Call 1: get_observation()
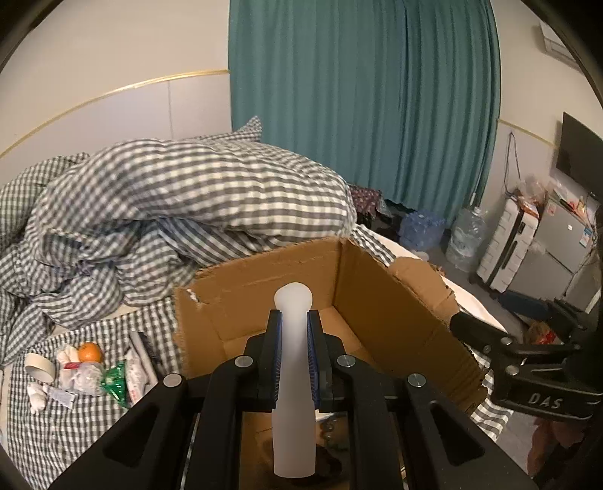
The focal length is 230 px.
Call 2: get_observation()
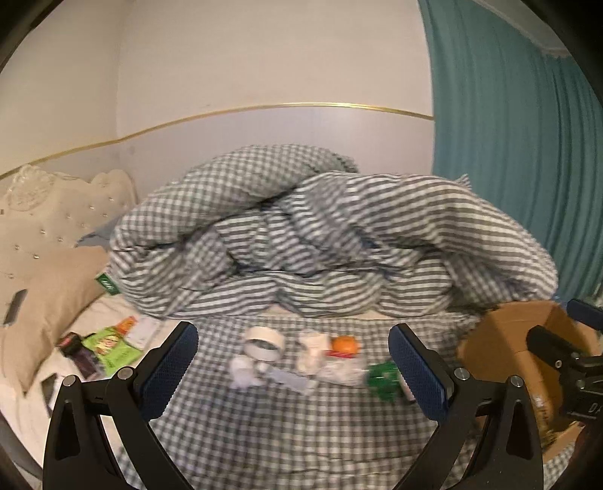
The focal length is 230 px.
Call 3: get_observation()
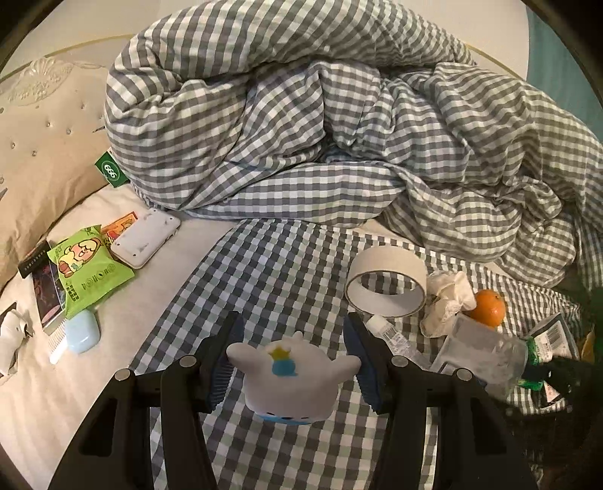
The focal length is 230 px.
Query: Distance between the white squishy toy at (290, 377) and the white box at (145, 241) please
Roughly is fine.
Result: About 283 mm.
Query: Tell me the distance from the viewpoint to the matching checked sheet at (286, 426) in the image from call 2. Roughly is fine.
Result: About 302 mm.
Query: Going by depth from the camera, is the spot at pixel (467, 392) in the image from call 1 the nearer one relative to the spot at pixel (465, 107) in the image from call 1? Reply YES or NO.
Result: YES.
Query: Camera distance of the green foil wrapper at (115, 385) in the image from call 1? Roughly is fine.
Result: About 249 mm.
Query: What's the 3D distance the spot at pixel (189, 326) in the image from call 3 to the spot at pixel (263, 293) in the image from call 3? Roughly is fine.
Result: About 86 mm.
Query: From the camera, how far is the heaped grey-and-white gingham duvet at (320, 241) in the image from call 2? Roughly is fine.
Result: About 467 mm.
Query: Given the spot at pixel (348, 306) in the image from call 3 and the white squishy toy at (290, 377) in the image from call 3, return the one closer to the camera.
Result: The white squishy toy at (290, 377) in the image from call 3.
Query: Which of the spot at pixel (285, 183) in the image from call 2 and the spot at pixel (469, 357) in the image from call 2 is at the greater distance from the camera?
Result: The spot at pixel (285, 183) in the image from call 2.
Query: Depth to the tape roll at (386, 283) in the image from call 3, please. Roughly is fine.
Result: About 267 mm.
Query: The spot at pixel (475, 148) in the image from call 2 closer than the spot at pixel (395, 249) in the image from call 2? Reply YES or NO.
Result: NO.
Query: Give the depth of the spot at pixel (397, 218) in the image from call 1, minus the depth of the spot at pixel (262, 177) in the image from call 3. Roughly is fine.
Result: 1700 mm.
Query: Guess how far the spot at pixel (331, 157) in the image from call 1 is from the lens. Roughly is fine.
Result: About 1701 mm.
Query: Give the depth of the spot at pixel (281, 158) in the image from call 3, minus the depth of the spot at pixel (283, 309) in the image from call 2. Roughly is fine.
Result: -288 mm.
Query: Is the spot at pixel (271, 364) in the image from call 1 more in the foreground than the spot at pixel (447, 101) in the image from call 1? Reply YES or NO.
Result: YES.
